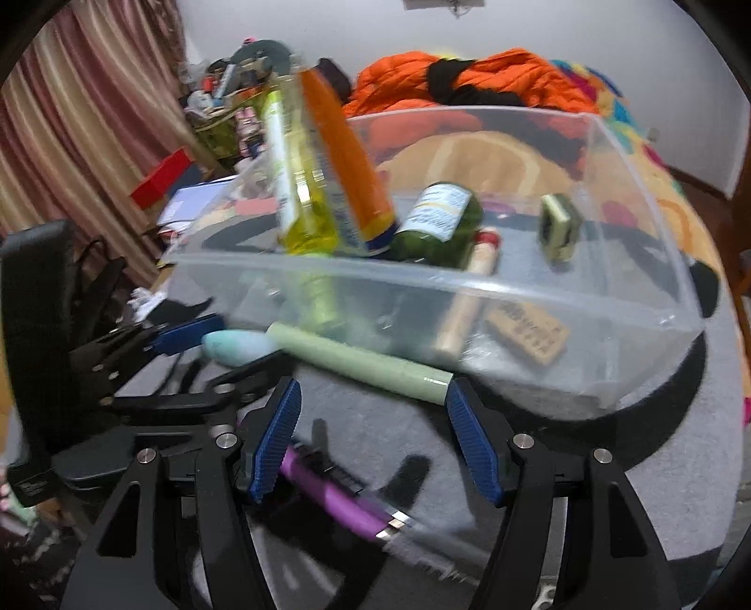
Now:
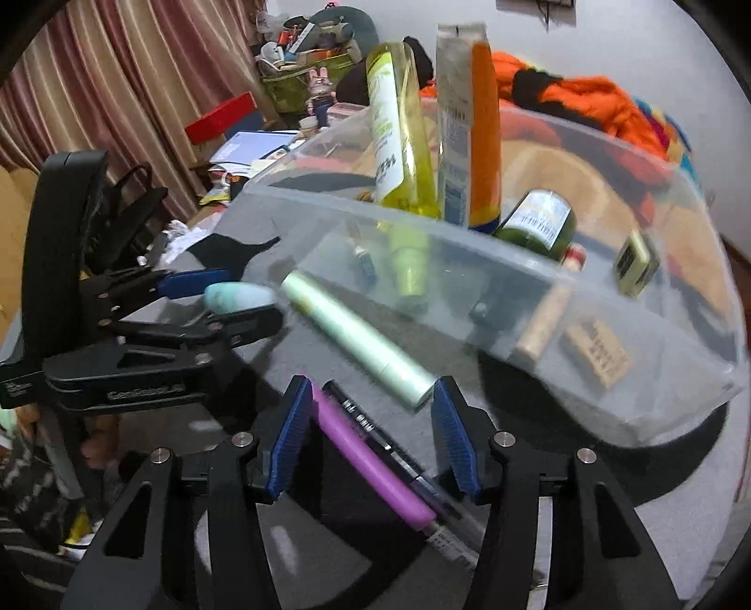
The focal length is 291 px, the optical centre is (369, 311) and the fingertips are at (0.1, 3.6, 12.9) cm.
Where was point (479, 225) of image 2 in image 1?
[374, 238]
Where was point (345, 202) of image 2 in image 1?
[246, 255]
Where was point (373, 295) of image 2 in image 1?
[299, 327]
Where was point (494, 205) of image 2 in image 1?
[383, 215]
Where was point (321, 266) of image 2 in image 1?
[254, 312]
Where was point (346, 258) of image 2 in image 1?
[270, 300]
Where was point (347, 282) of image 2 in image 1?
[275, 321]
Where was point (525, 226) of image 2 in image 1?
[418, 227]
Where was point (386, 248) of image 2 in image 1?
[295, 286]
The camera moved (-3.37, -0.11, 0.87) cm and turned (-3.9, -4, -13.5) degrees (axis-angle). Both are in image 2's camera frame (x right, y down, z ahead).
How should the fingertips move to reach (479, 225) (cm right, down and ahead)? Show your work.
Same point in image 1: (374, 238)
Lens distortion: too large to triangulate
Depth by eye ~ 13.9 cm
Right of the camera ~ 5.7 cm
Down from the camera ~ -4.5 cm
From the fingertips = (right, down, depth) - fingertips = (5.7, -4.5, 13.9) - (0.1, 3.6, 12.9) = (5.6, -8.1, 1.0) cm
If I closed now, would that point be between the fingertips? no
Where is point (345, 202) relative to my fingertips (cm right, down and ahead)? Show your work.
Same point in image 1: (246, 255)
Lens distortion: too large to triangulate
Depth by eye ~ 11.2 cm
Right of the camera ~ -1.0 cm
Down from the camera ~ -4.5 cm
From the fingertips = (right, down, depth) - fingertips = (-1.0, -4.5, 11.2) - (0.1, 3.6, 12.9) = (-1.1, -8.1, -1.7) cm
If I closed now, would that point be between the fingertips? no
